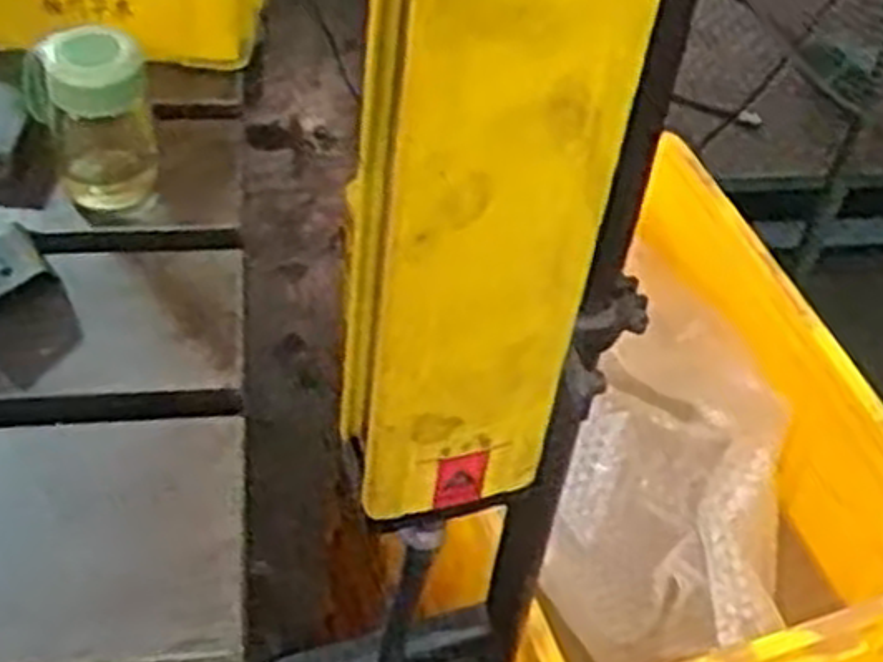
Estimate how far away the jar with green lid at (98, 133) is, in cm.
86.5
